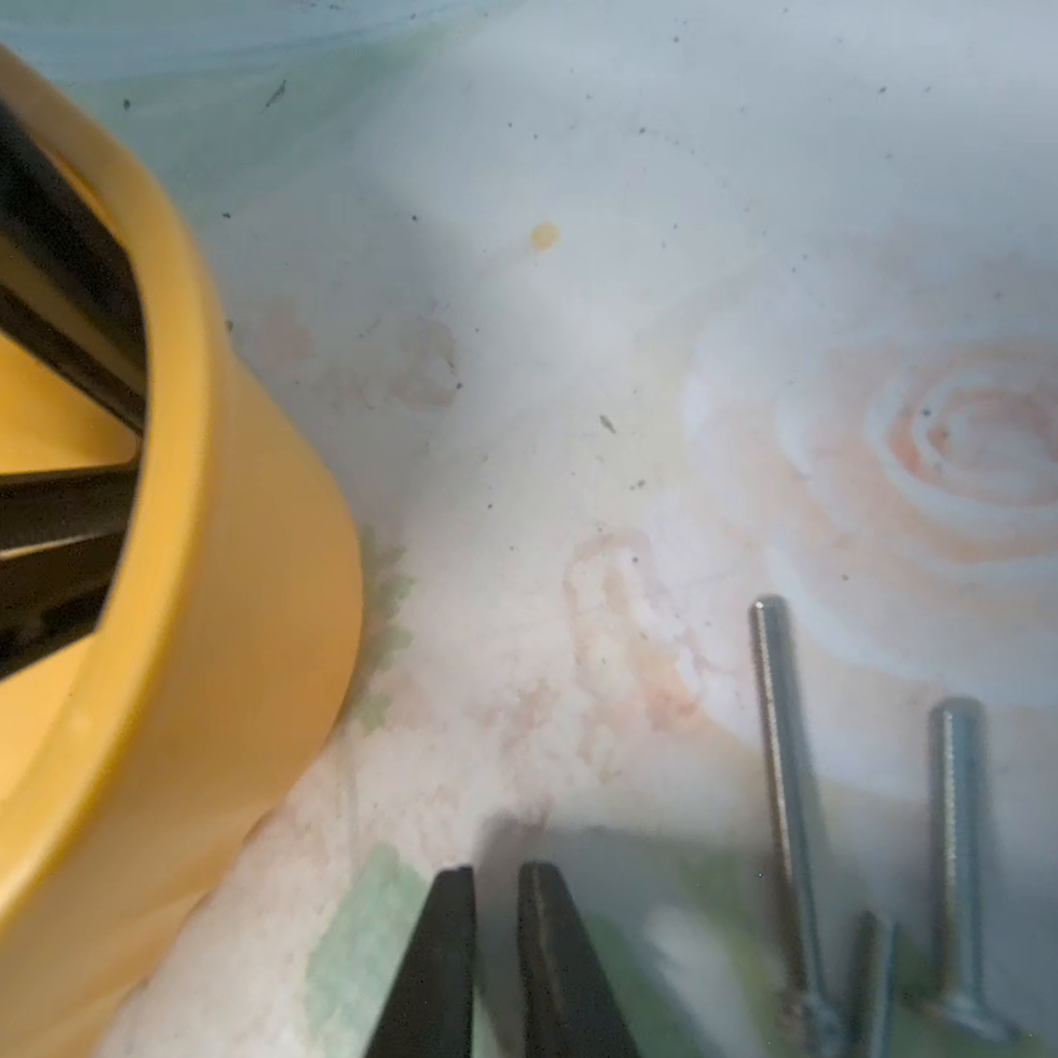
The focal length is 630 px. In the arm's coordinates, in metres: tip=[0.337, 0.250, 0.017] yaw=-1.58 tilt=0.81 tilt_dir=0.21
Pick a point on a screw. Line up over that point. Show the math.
Screw: pixel (958, 1005)
Going straight down, the gripper lands at: (491, 886)
Offset right in the image ≈ 0.063 m
Offset up in the image ≈ -0.010 m
Image right, in the arm's axes = (cos(yaw), sin(yaw)) = (cos(-1.58), sin(-1.58)) = (-0.009, -1.000)
Image up, in the arm's axes = (-sin(yaw), cos(yaw)) = (1.000, -0.009)
Move = offset right × image right + offset up × image up = 0.063 × (-0.009, -1.000) + (-0.010) × (1.000, -0.009) = (-0.011, -0.063) m
Target = tip + move = (0.337, 0.250) + (-0.011, -0.063) = (0.326, 0.187) m
Distance to move = √((-0.011)² + (-0.063)²) = 0.064 m
Lined up already (within 0.02 m)? 0.064 ≥ 0.02, so no
